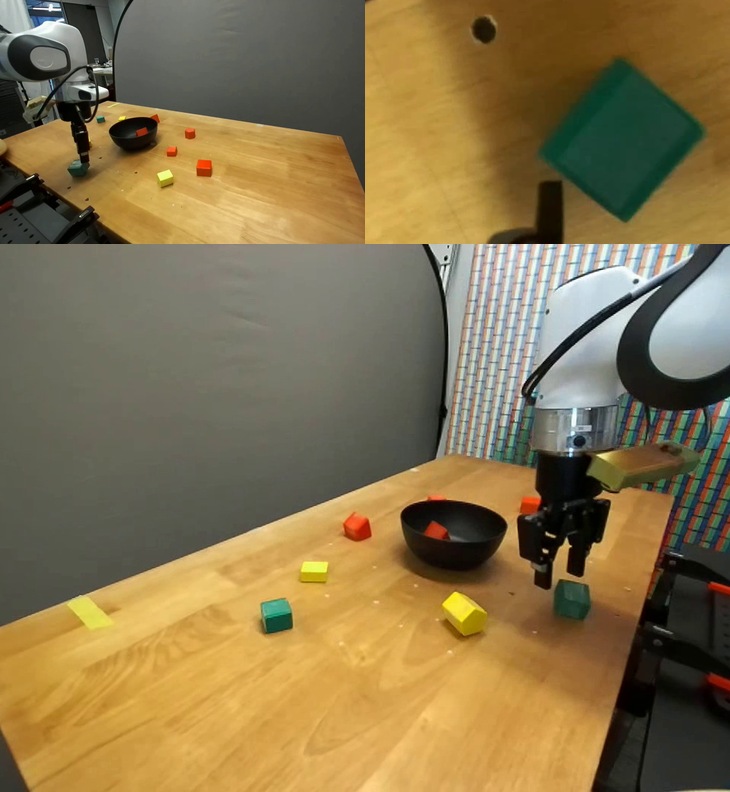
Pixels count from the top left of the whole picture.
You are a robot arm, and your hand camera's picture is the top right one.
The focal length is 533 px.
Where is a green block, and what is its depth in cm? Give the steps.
Pixel: (625, 140)
Edges: (580, 189), (663, 90)
Apparent size = sqrt((663 - 580)**2 + (189 - 90)**2) = 129 px
Physical size ~ 4.3 cm
Distance from the camera = focal length * physical size / apparent size = 533 * 4.3 / 129 = 17.8 cm
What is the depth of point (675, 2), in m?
0.190
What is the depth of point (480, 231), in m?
0.212
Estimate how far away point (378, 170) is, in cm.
20.6
